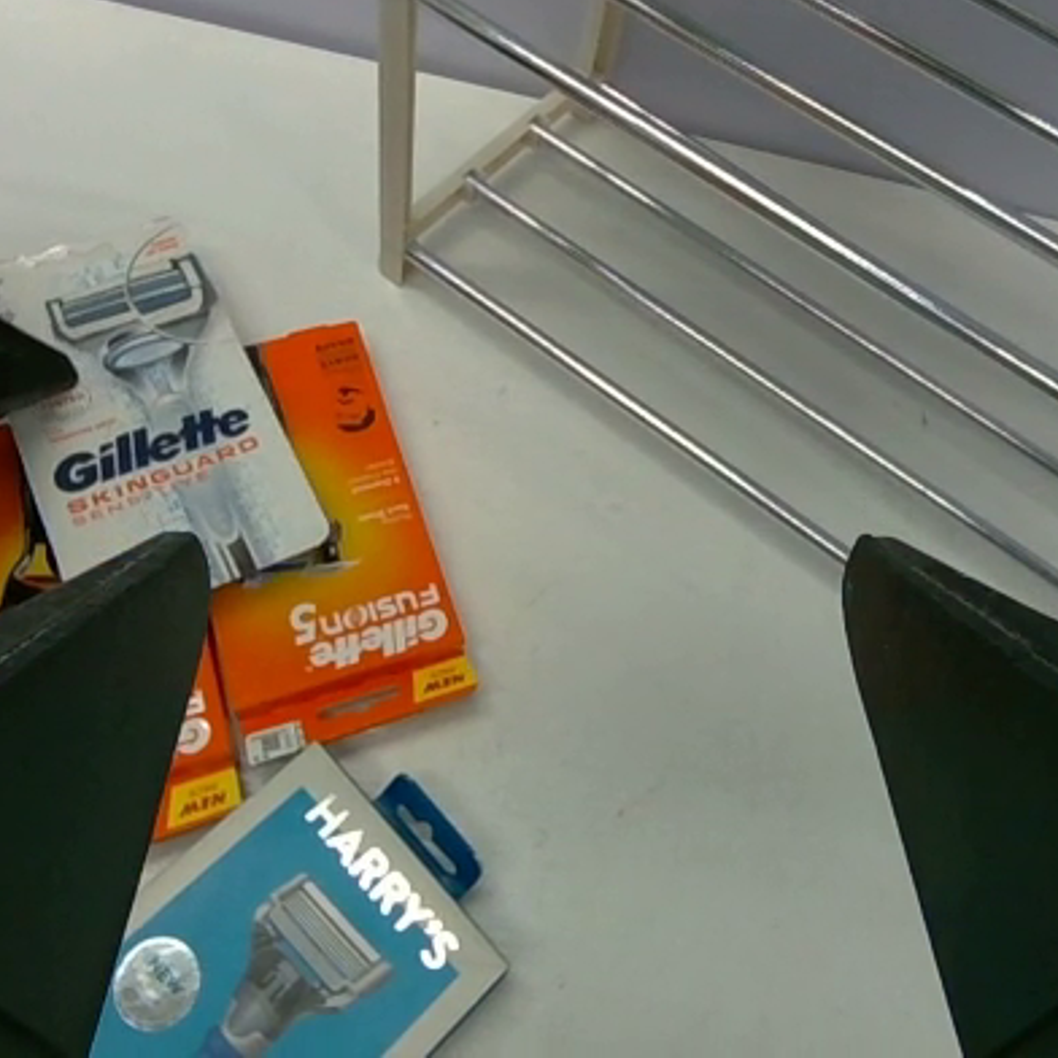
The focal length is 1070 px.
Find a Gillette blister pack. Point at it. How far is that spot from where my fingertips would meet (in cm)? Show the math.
Where the fingertips would meet: pixel (505, 540), depth ≈ 14.9 cm
Gillette blister pack: pixel (168, 438), depth ≈ 46.0 cm
Ahead = object depth − fingertip depth = 46.0 − 14.9 = 31.1 cm
Right of the fingertips ≈ -15.2 cm
Down from the fingertips ≈ -0.5 cm
Straight-line distance = √(ahead² + right² + down²) = √(31.1² + (-15.2)² + (-0.5)²) = 34.6 cm
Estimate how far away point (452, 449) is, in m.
0.527
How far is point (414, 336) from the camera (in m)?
0.559
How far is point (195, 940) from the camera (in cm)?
37.3
